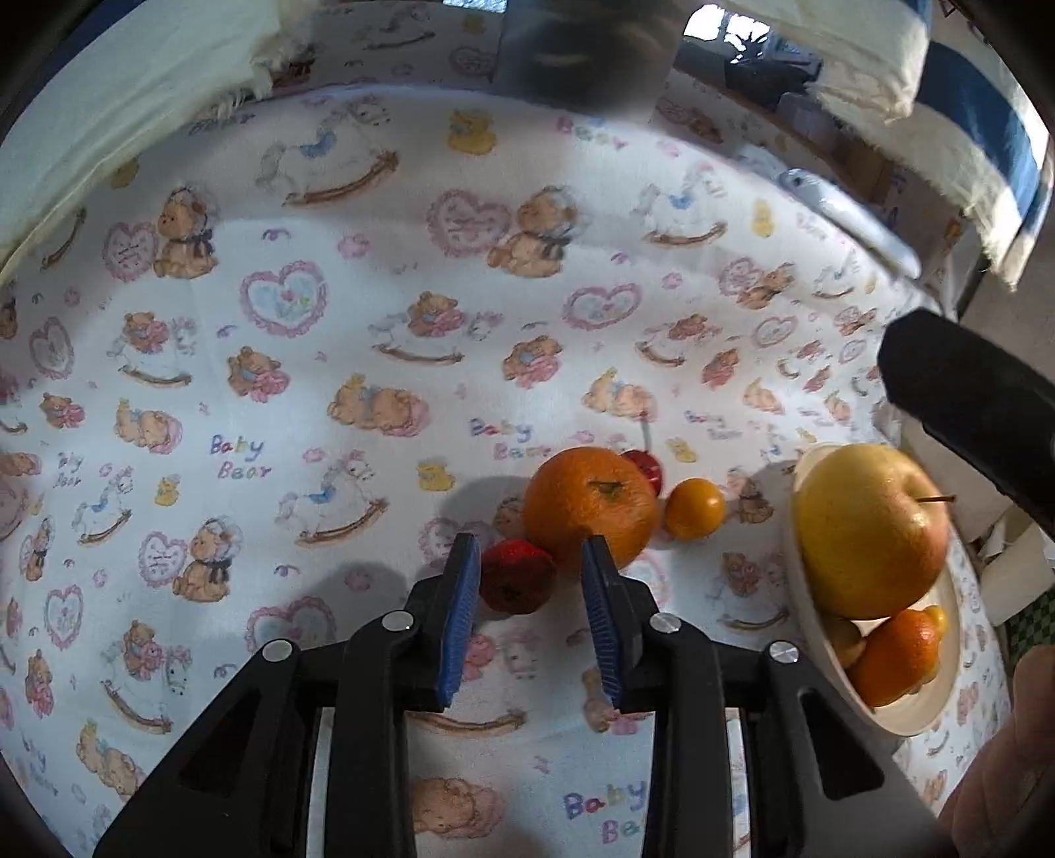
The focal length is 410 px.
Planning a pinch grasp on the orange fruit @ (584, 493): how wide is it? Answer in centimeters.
4.8 cm
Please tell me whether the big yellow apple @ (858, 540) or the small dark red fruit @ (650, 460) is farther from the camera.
the small dark red fruit
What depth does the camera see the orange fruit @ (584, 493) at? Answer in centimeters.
13.6 cm
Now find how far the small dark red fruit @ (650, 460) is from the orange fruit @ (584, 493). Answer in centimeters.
5.8 cm
